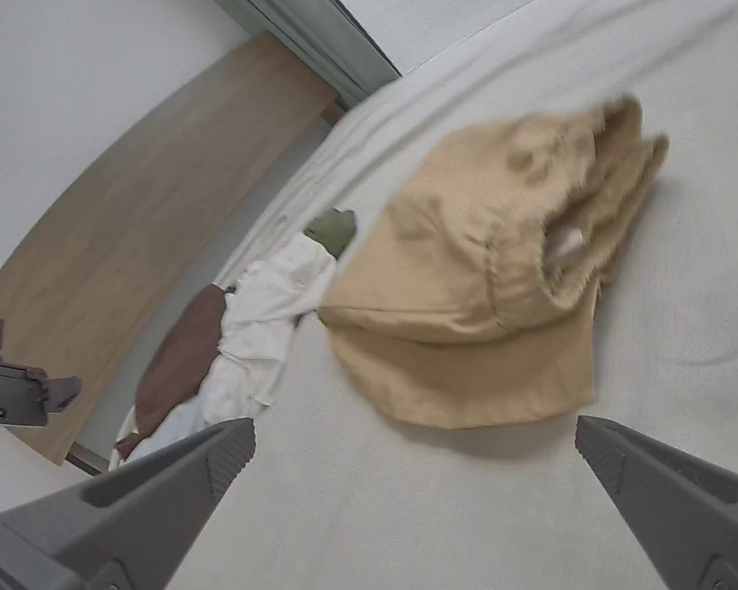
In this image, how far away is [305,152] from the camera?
1205mm

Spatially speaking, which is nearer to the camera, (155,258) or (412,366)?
(412,366)

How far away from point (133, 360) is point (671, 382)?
1045 mm

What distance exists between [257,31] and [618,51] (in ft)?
4.322

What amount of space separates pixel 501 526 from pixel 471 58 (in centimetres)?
77.4

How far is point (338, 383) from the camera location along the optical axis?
0.963 feet

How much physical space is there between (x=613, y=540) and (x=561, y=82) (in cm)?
39.4

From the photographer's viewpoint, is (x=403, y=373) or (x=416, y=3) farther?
(x=416, y=3)

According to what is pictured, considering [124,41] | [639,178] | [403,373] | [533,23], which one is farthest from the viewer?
[124,41]

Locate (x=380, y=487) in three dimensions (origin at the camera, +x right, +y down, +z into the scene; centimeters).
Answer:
(0.5, 11.8, 20.1)

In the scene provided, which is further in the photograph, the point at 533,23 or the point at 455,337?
the point at 533,23

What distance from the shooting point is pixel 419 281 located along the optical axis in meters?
0.201

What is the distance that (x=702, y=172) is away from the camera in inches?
5.34

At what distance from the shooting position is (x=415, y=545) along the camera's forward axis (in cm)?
16.2

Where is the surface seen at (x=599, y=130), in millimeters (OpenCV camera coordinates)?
(122, -86, 146)

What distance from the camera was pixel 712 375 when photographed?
9.8 centimetres

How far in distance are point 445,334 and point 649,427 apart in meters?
0.099

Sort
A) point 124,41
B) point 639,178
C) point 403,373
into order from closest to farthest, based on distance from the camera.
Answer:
point 639,178
point 403,373
point 124,41

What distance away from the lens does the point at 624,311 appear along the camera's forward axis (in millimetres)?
144

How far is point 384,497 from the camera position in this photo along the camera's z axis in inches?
7.67

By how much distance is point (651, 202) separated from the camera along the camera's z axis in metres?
0.156

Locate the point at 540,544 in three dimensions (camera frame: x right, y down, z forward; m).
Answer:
(0.068, 0.108, 0.120)

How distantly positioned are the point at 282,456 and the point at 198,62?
1.281 meters
